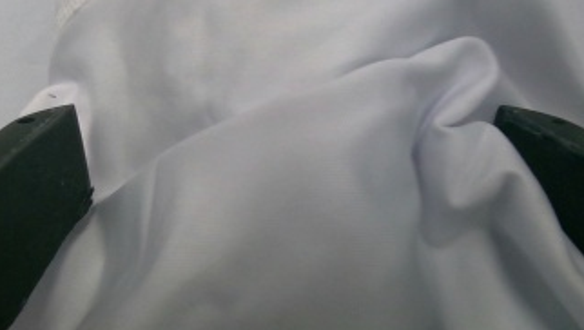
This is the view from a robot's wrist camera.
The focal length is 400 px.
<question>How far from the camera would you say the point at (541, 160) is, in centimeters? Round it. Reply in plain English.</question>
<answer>The point at (541, 160) sits 8 cm from the camera.</answer>
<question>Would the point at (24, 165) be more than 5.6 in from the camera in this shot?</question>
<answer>No</answer>
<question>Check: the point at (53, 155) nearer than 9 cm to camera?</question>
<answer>Yes</answer>
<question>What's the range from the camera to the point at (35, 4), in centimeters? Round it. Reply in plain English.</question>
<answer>Measured from the camera, the point at (35, 4) is 13 cm away.</answer>
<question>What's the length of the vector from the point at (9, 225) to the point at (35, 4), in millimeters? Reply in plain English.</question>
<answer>As the crow flies, the point at (9, 225) to the point at (35, 4) is 105 mm.</answer>
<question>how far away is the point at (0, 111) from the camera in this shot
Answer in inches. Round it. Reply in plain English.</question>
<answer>In this image, the depth of the point at (0, 111) is roughly 5 in.</answer>
